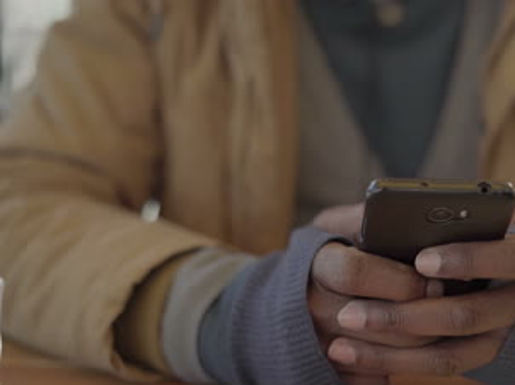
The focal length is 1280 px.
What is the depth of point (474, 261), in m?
0.62
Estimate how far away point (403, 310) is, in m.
0.63
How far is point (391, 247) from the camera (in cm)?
62.9
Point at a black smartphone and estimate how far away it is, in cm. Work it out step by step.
Position in the image: (433, 217)
Opposite edges: (364, 224), (514, 208)
Size in the image = sqrt((514 - 364)^2 + (224 - 208)^2) = 151 px
True size ≈ 7.2 cm
Depth = focal length * true size / size in the image = 1280 * 7.2 / 151 = 61.0 cm
